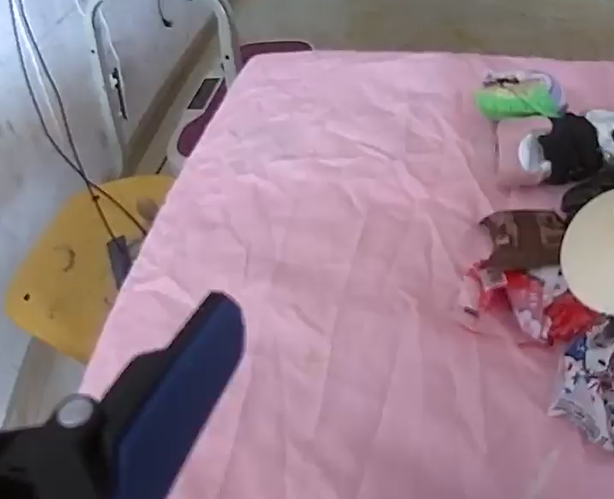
In camera coordinates, pixel (536, 405) has a depth of eight inches.
The camera depth at the table located at (313, 217) is twelve inches.
Of pixel (79, 26) and pixel (273, 247), the lower depth value goes to pixel (273, 247).
From the look of it, pixel (123, 212) is thirty-three inches from the camera.
The direct distance between pixel (515, 15) and the table located at (313, 217) works out to seventy-six inches.
Between pixel (180, 252) and pixel (495, 37), the one lying at greater depth is pixel (495, 37).
From where the picture was taken, pixel (515, 15) is about seventy-two inches away.
